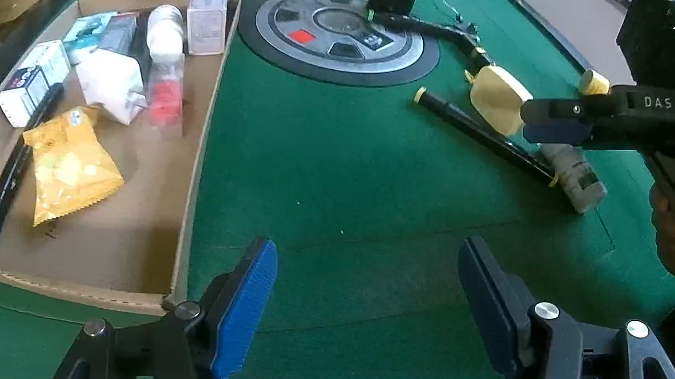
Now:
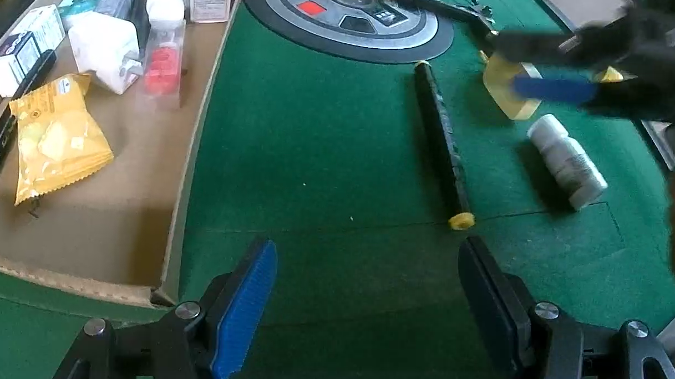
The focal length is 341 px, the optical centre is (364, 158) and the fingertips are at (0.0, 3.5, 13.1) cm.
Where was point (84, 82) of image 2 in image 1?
[93, 114]
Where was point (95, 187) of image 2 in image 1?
[108, 209]
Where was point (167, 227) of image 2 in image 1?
[176, 243]
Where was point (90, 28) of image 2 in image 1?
[97, 64]
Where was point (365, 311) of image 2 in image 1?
[364, 315]
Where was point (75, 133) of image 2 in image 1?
[88, 161]
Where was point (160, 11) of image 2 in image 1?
[160, 46]
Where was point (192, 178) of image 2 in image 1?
[196, 200]
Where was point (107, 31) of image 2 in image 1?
[113, 66]
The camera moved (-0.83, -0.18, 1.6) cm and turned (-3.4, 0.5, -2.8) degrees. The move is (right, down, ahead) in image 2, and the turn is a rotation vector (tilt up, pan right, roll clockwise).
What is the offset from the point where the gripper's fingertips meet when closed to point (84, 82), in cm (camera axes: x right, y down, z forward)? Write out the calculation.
In image 1: (93, 114)
Lens distortion: too large to triangulate
Depth: about 15.9 cm
Right of the camera: about -17.8 cm
Down from the camera: about -4.8 cm
Offset = (right, down, depth) - fingertips = (-17.8, -4.8, 15.9) - (0.0, 3.5, 13.1) = (-17.8, -8.3, 2.8) cm
Between the fingers? no
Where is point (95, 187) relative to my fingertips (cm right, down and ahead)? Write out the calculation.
In image 1: (108, 209)
Lens distortion: too large to triangulate
Depth: about 14.4 cm
Right of the camera: about -14.8 cm
Down from the camera: about 1.6 cm
Offset = (right, down, depth) - fingertips = (-14.8, 1.6, 14.4) - (0.0, 3.5, 13.1) = (-14.8, -1.9, 1.3) cm
Between the fingers? no
